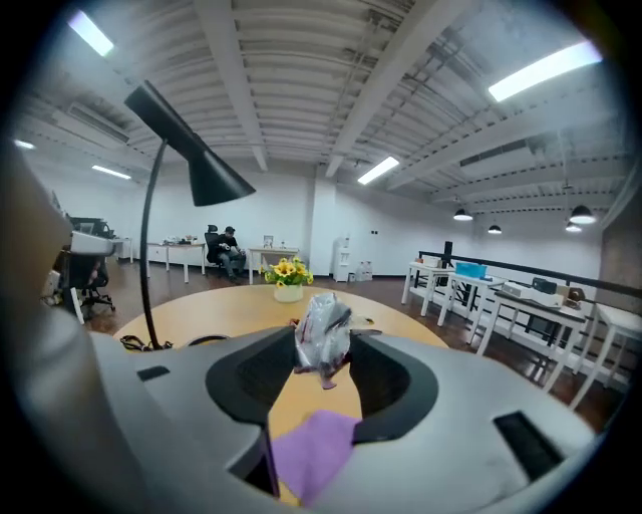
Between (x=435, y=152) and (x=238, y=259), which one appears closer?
(x=435, y=152)

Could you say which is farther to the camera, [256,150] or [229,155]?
[229,155]

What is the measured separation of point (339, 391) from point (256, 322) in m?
0.327

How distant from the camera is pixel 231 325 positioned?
40.0 cm

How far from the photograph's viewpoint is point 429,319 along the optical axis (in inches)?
72.99

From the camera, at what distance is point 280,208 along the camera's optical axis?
3.556m

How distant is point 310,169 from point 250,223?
2.021 meters

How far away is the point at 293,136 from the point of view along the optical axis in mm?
2366

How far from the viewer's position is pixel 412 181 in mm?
3669

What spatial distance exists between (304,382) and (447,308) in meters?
2.974

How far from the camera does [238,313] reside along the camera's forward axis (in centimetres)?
47.9

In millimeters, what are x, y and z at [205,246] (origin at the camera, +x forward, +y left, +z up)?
(3207, 2933, 228)

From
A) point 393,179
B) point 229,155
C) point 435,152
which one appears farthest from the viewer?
point 393,179

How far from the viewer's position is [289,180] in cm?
348.8

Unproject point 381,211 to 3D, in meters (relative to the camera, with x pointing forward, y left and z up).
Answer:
(4.078, -1.644, 1.260)

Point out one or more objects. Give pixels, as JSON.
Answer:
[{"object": "crumpled wrapper", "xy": [323, 343]}]

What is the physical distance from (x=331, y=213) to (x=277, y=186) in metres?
1.495

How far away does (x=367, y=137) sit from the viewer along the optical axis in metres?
2.219
